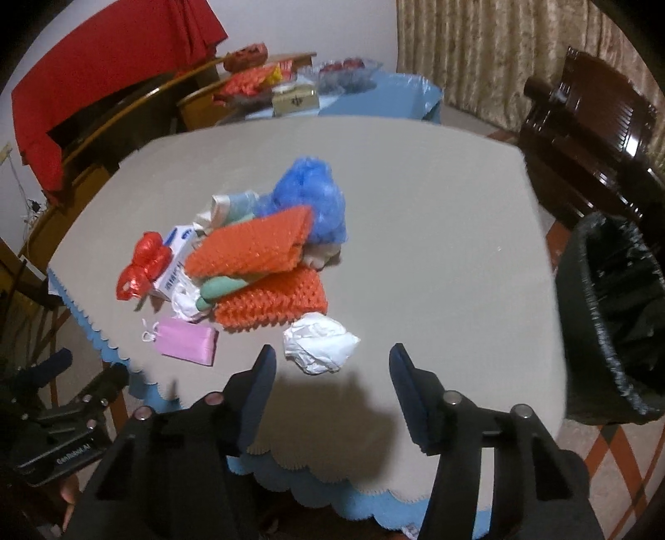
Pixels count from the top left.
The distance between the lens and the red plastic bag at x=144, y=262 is twenty-four centimetres.
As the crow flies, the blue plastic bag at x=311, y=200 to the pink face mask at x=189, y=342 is eighteen centimetres.
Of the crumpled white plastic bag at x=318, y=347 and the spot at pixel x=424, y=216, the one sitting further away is the spot at pixel x=424, y=216.
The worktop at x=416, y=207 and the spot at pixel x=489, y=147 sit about twenty-eight centimetres from each other.
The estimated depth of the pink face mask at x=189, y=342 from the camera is twenty-two centimetres.
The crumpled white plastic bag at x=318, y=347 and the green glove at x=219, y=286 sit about ten centimetres from each other.
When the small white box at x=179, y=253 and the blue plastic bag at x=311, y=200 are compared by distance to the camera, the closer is the blue plastic bag.
